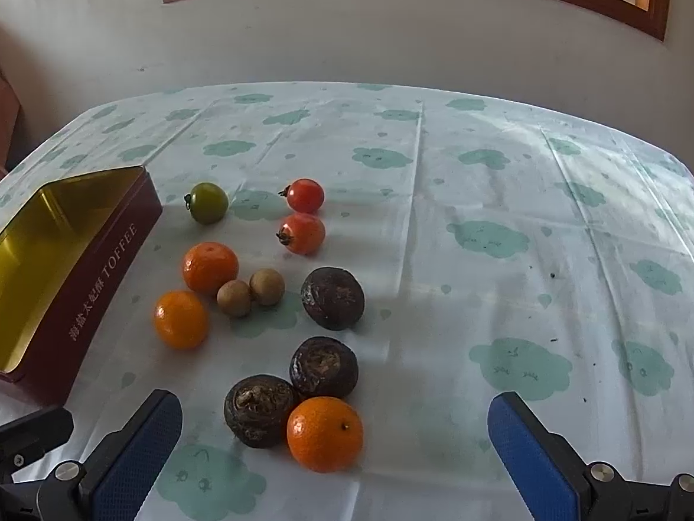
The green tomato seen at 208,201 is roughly 3.4 cm across.
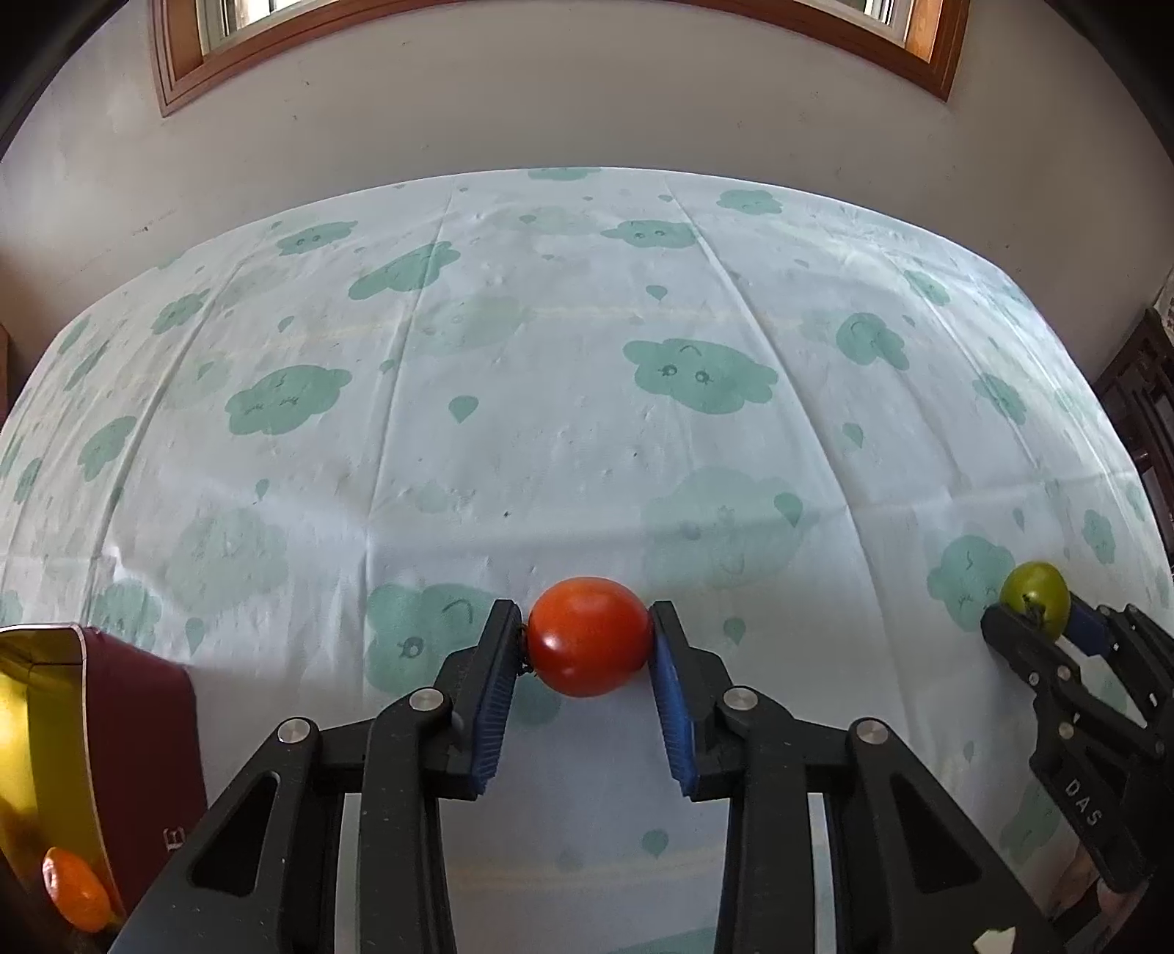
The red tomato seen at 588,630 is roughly 3.0 cm across.
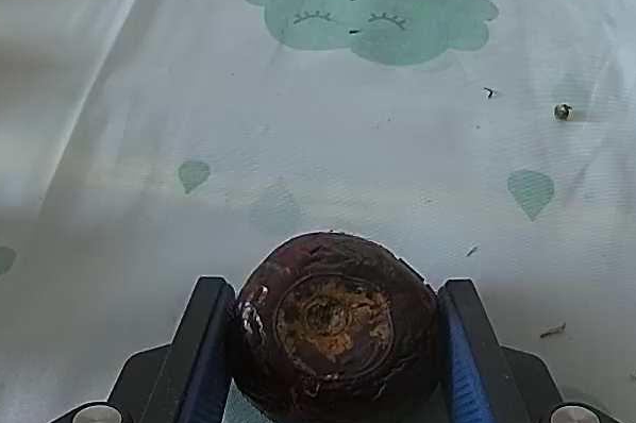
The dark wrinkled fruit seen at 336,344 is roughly 3.6 cm across.
